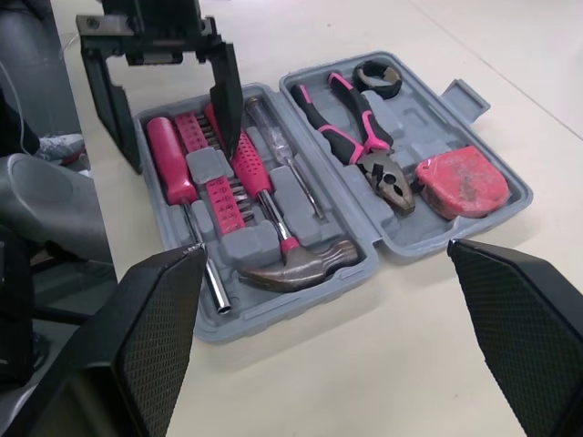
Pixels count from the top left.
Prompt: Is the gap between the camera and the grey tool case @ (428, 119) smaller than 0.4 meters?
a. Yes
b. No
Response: a.

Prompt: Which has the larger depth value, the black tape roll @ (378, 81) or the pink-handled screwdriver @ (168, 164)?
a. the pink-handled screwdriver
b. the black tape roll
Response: b.

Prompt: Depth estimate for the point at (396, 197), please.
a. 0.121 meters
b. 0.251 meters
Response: b.

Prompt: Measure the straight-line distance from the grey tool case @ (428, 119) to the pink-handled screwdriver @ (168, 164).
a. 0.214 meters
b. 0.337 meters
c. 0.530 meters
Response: a.

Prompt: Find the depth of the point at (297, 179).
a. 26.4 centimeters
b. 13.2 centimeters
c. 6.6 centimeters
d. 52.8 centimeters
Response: a.

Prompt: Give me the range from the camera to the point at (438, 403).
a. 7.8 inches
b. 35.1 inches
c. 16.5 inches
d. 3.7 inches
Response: a.

